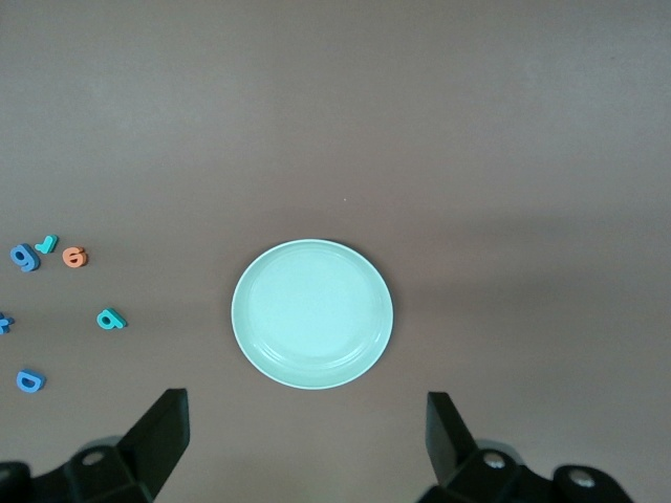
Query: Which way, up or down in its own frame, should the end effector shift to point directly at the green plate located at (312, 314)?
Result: Down.
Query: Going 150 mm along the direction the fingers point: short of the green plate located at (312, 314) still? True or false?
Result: True.
